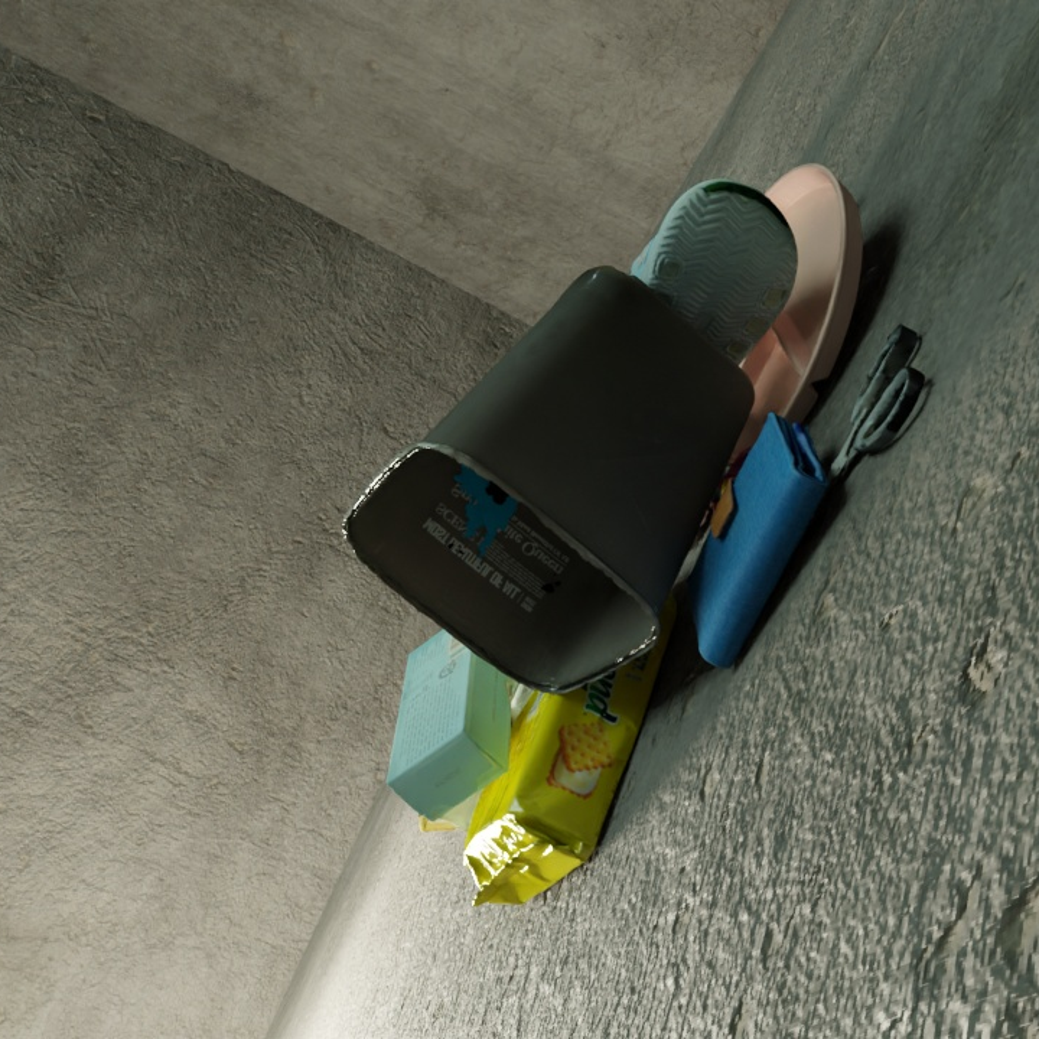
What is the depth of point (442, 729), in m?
0.977
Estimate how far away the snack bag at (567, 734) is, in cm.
98.5
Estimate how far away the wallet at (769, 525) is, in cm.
80.0
